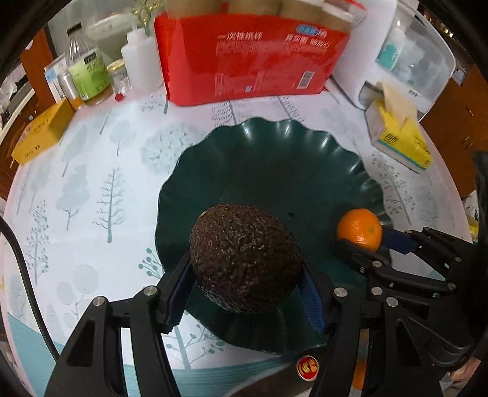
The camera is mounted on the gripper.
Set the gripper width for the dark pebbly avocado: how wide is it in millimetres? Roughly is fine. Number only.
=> 57
